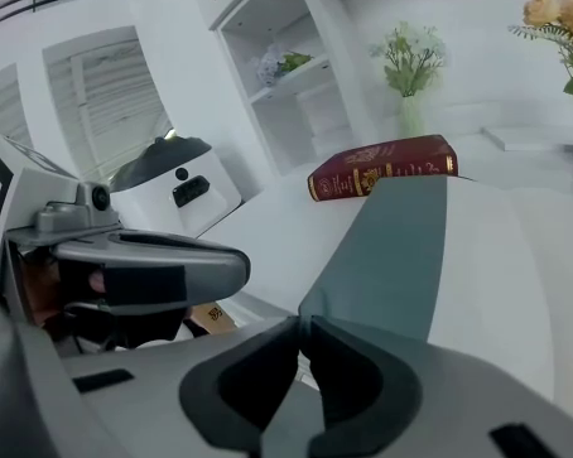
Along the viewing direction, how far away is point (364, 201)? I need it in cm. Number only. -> 26.1
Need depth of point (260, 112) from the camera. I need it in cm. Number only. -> 50.0
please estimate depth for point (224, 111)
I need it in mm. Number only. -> 891
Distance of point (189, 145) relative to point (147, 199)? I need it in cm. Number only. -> 29.9
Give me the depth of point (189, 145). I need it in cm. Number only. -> 76.1
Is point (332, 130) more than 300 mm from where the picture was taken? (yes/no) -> yes
